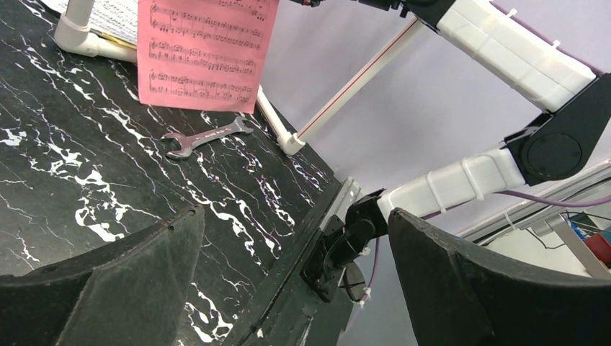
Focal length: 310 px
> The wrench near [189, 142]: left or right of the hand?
left
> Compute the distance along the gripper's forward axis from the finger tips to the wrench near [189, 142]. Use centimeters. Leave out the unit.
27.6
